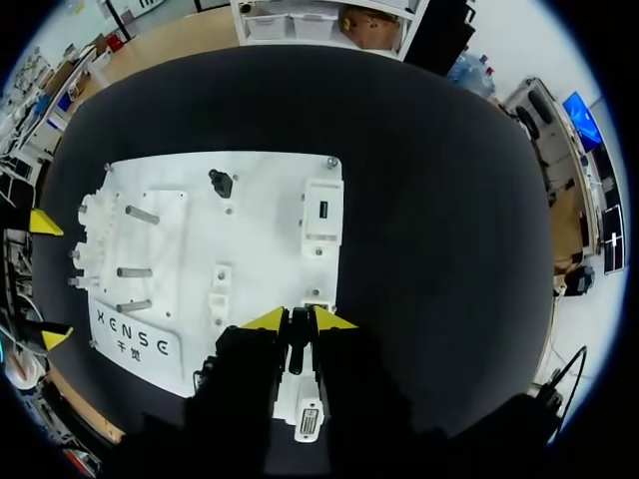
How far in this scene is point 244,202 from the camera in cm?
16.9

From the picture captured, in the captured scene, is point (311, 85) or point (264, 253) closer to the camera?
point (264, 253)

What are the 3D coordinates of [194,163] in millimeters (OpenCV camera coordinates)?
(-110, -69, 175)

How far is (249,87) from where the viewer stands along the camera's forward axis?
0.201 m

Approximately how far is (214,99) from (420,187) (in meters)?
0.251

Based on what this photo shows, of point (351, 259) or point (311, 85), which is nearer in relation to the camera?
point (351, 259)

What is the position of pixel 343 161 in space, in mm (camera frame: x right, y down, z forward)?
(33, -67, 185)

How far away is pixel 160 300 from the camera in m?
0.151

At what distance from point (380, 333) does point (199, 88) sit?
0.348 m

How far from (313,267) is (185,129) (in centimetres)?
20.6

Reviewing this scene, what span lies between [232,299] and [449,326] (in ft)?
0.673

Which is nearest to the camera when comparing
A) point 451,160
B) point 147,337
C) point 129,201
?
point 147,337

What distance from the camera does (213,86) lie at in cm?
20.2

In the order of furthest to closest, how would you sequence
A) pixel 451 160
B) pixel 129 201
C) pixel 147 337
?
pixel 451 160, pixel 129 201, pixel 147 337

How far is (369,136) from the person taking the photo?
191 millimetres

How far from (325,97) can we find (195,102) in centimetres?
16.0

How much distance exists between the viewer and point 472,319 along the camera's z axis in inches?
6.37

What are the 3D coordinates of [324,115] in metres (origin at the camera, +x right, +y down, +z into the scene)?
(0.017, -0.123, 0.194)

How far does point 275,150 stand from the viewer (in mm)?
185

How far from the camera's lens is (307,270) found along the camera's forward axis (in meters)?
0.161

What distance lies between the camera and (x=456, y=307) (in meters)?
0.164

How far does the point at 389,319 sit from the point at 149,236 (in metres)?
0.232

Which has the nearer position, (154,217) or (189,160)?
(154,217)
